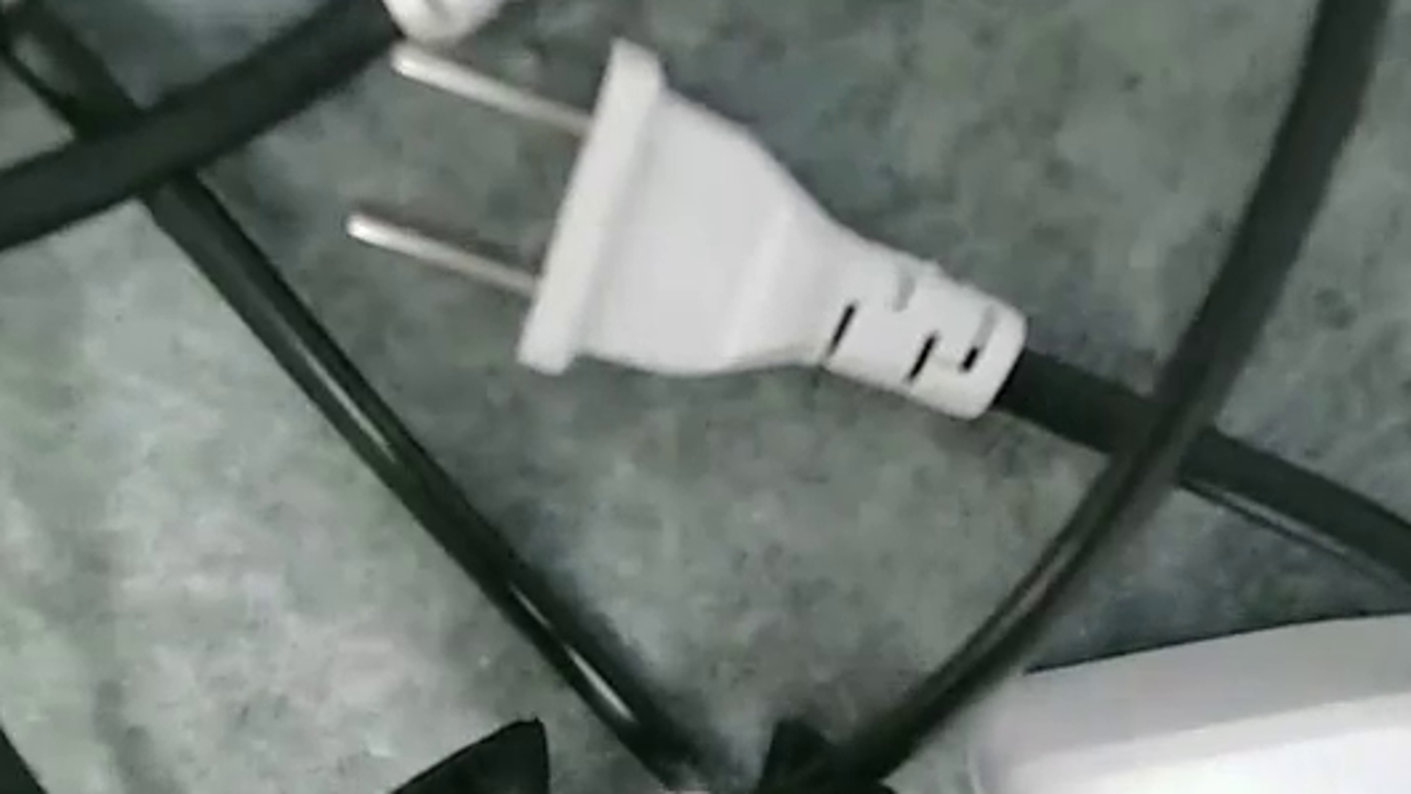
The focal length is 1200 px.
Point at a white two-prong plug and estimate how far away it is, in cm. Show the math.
Location: (693, 265)
Edges: (602, 359), (755, 140)
Span in pixels = √((755 - 602)² + (359 - 140)²) = 267 px
Real span ≈ 2.0 cm
Distance = focal length × real span / span in pixels = 1200 × 2.0 / 267 = 9.0 cm
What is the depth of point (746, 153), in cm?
9.0
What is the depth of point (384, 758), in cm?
12.6
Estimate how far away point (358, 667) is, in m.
0.12
